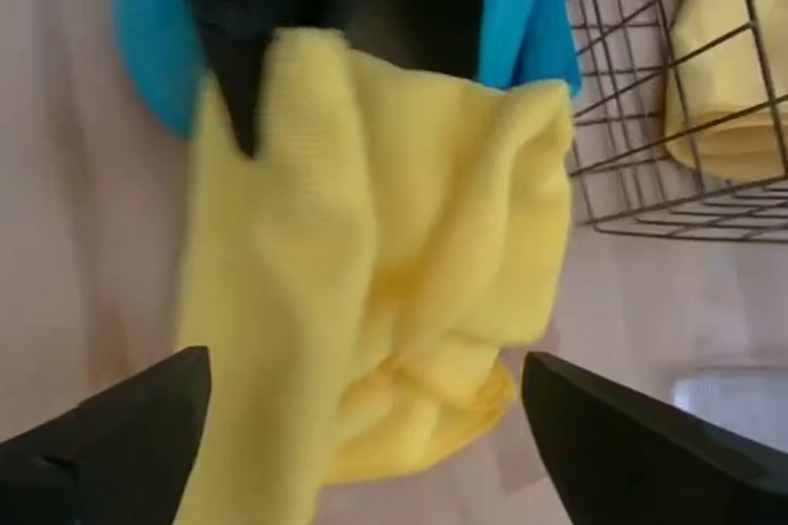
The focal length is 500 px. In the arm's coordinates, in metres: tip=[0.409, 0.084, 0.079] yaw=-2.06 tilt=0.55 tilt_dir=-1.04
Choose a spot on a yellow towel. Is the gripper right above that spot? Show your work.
Yellow towel: at (367, 265)
Where the gripper would land: (336, 361)
Gap right in the picture ≈ 0.007 m
Gap up in the picture ≈ 0.025 m
Picture right, in the arm's axes = (cos(yaw), sin(yaw)) = (cos(-2.06), sin(-2.06)) = (-0.470, -0.883)
Picture up, in the arm's axes = (-sin(yaw), cos(yaw)) = (0.883, -0.470)
Move = gap right × picture right + gap up × picture up = 0.007 × (-0.470, -0.883) + 0.025 × (0.883, -0.470) = (0.019, -0.018) m
Goal = tip + move = (0.409, 0.084) + (0.019, -0.018) = (0.428, 0.066) m
Length of the move = √(0.019² + (-0.018)²) = 0.026 m
Lined up (within 0.02 m)? 0.026 ≥ 0.02, so no
